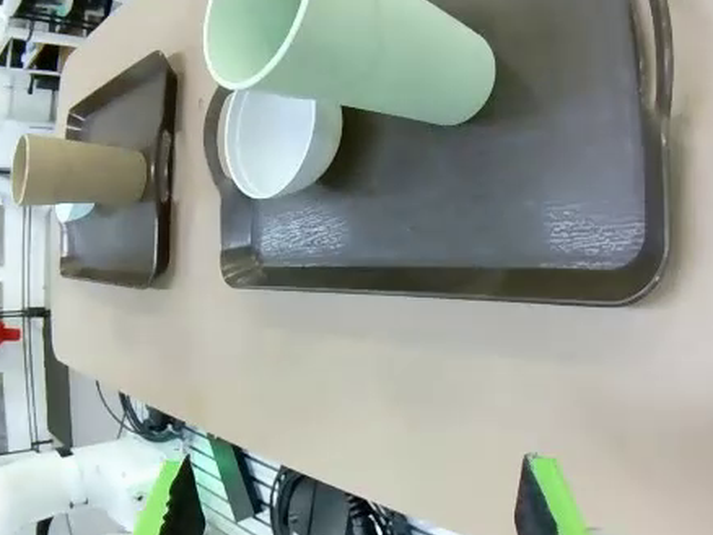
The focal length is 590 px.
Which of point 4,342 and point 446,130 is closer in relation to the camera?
point 446,130

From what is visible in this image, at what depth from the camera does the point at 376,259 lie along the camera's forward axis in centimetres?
42.4

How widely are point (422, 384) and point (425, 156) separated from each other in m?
0.155

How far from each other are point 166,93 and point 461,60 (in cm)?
43.1

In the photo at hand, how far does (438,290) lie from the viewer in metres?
0.363

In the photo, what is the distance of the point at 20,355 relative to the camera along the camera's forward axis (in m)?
3.750

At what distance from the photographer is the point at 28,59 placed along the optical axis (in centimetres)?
290.5

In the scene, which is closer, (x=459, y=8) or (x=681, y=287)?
(x=681, y=287)

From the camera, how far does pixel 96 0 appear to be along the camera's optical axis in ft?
9.105

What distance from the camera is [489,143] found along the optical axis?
35.8 centimetres

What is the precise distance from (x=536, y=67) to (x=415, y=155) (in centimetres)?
10.5

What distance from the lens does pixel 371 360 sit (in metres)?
0.433

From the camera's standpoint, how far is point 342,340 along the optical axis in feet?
1.497

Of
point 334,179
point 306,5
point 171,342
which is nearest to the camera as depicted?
point 306,5

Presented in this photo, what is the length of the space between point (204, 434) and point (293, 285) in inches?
21.19

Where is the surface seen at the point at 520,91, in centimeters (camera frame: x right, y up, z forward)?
(9.9, 10.8, 34.1)

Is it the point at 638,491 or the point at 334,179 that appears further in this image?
the point at 334,179

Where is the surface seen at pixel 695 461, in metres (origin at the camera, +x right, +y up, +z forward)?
(0.179, -0.098, 0.263)

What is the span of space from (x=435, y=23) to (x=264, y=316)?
0.314 meters

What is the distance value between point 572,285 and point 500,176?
8.5cm

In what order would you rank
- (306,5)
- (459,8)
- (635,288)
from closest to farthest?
1. (306,5)
2. (635,288)
3. (459,8)

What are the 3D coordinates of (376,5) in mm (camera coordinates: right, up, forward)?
(10, 125, 263)

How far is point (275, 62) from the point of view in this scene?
0.247 m
